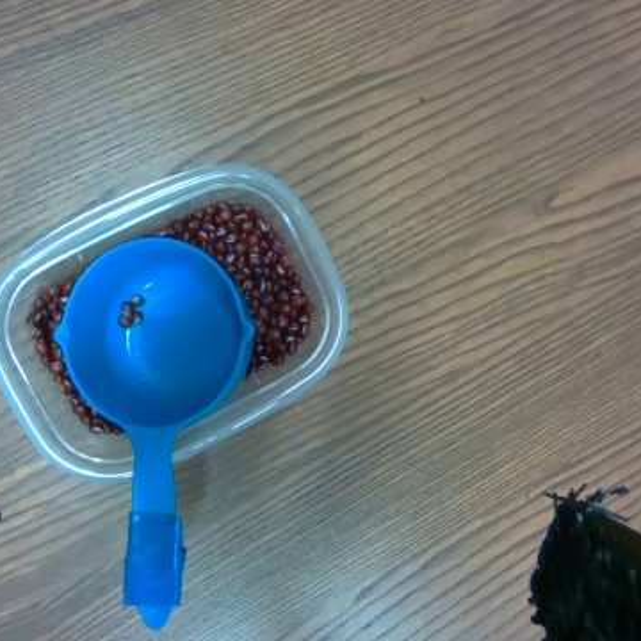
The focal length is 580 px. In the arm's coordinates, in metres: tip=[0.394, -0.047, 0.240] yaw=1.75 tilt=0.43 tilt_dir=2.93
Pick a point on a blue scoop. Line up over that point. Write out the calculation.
Blue scoop: at (157, 367)
Where the gripper would land: (202, 379)
Error right in the picture ≈ -0.021 m
Error up in the picture ≈ 0.005 m
Picture right, in the arm's axes = (cos(yaw), sin(yaw)) = (cos(1.75), sin(1.75)) = (-0.178, 0.984)
Picture up, in the arm's axes = (-sin(yaw), cos(yaw)) = (-0.984, -0.178)
Move = error right × picture right + error up × picture up = -0.021 × (-0.178, 0.984) + 0.005 × (-0.984, -0.178) = (-0.001, -0.022) m
Target = tip + move = (0.394, -0.047) + (-0.001, -0.022) = (0.393, -0.069) m
Length of the move = √((-0.001)² + (-0.022)²) = 0.022 m
Already lined up (within 0.02 m)? 0.022 ≥ 0.02, so no
